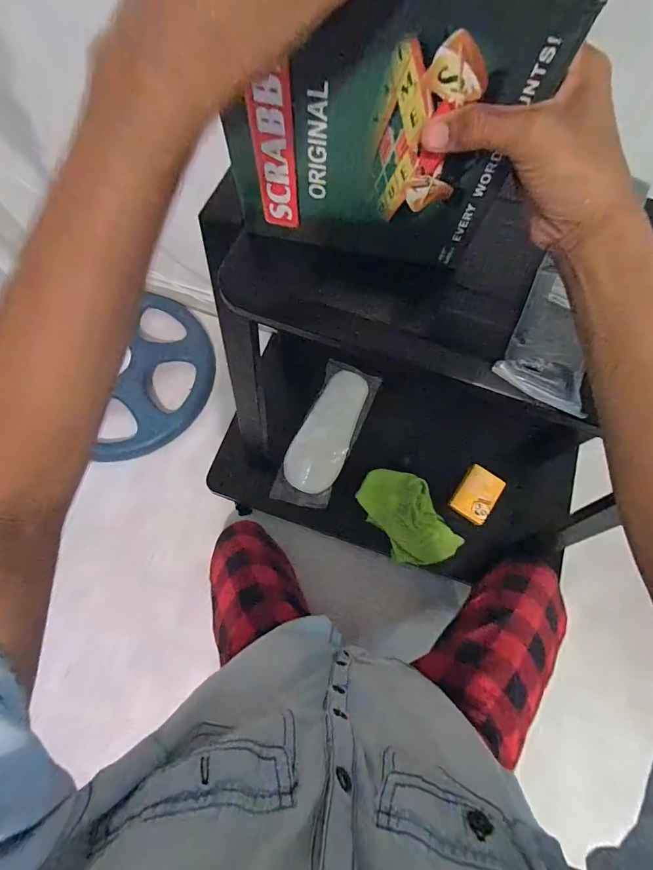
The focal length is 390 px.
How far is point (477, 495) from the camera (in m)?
0.720
